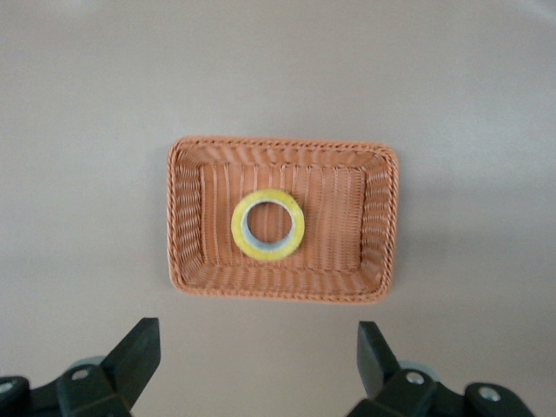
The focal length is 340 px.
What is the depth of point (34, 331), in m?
0.609
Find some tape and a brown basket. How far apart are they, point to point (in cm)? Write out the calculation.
Tape: pixel (261, 251), depth ≈ 53.7 cm
Brown basket: pixel (342, 182), depth ≈ 55.5 cm
Difference in the image plane ≈ 17.2 cm
Depth difference = 55.5 − 53.7 = 1.8 cm
Total distance = √(difference in the image plane² + depth difference²) = √(17.2² + 1.8²) = 17.3 cm
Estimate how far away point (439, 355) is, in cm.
58.5
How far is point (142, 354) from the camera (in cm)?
13.2
